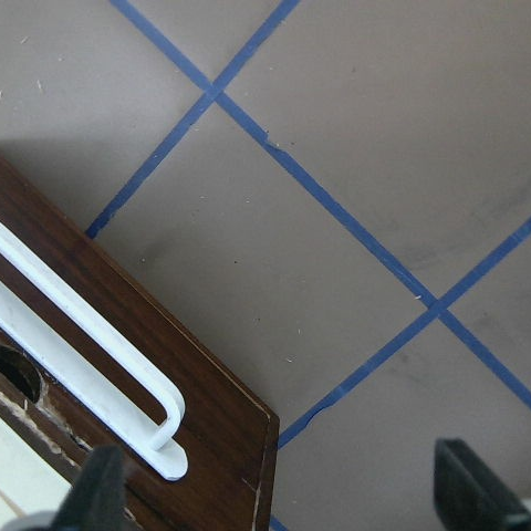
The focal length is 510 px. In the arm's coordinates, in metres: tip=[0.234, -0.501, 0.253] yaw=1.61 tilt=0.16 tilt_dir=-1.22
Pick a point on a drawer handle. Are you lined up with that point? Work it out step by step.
Drawer handle: pixel (152, 441)
Going straight down, the gripper lands at: (302, 289)
Offset right in the image ≈ -0.076 m
Offset up in the image ≈ -0.053 m
Image right, in the arm's axes = (cos(yaw), sin(yaw)) = (cos(1.61), sin(1.61)) = (-0.039, 0.999)
Image up, in the arm's axes = (-sin(yaw), cos(yaw)) = (-0.999, -0.039)
Move = offset right * image right + offset up * image up = -0.076 * (-0.039, 0.999) + (-0.053) * (-0.999, -0.039) = (0.056, -0.074) m
Target = tip + move = (0.234, -0.501) + (0.056, -0.074) = (0.290, -0.575) m
Length of the move = sqrt(0.056^2 + (-0.074)^2) = 0.093 m
Lined up (within 0.02 m)? 0.093 >= 0.02, so no
